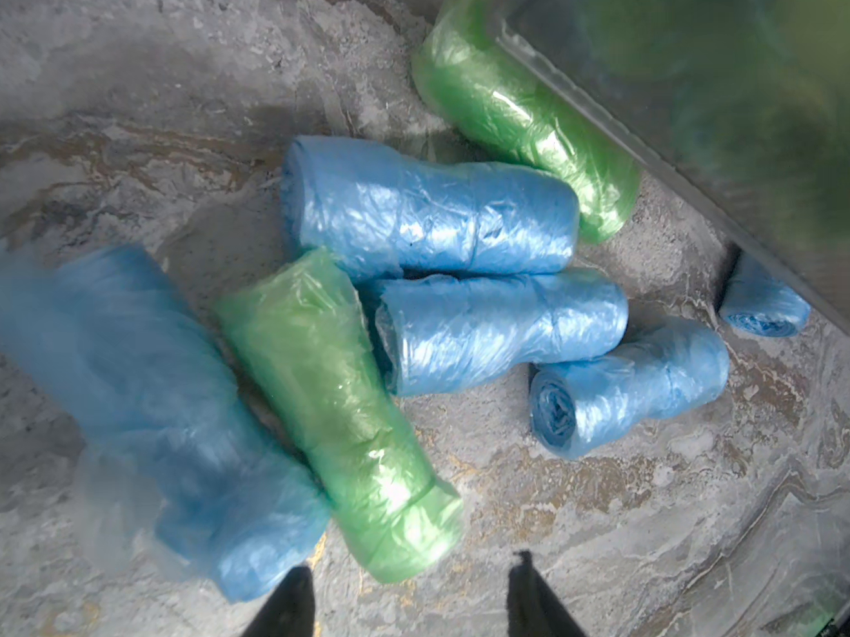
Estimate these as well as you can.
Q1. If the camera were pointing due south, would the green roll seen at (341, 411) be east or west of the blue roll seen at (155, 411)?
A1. West

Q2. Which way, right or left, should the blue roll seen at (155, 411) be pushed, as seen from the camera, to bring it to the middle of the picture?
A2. Right

